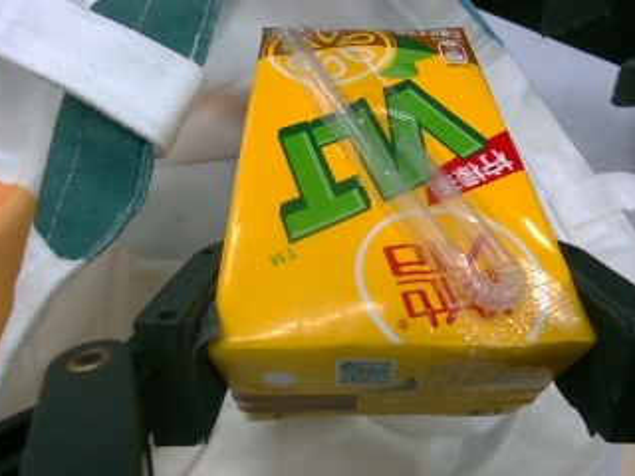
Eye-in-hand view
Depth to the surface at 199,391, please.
I'd estimate 7.2 centimetres.
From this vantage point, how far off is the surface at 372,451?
Roughly 18.1 centimetres from the viewpoint.
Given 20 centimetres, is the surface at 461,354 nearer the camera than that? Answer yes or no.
Yes
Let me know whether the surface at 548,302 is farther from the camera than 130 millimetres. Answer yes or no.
No
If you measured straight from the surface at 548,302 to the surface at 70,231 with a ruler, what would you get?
Estimated: 11.2 centimetres.
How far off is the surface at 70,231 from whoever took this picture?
Close to 11.3 centimetres.
